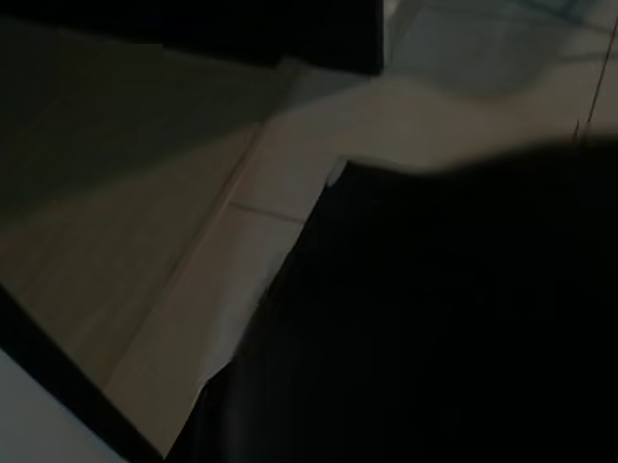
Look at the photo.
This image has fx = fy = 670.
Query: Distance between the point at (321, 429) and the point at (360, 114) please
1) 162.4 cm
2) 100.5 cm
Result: 2
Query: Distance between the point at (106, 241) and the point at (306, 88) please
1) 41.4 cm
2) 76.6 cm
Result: 1
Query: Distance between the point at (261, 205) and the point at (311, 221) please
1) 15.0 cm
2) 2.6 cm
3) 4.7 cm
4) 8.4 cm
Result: 4
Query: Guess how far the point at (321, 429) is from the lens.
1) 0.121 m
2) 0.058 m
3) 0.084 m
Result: 3
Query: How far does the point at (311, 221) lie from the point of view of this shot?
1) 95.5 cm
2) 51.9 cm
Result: 1
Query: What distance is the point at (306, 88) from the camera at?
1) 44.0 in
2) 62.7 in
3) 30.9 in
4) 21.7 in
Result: 1
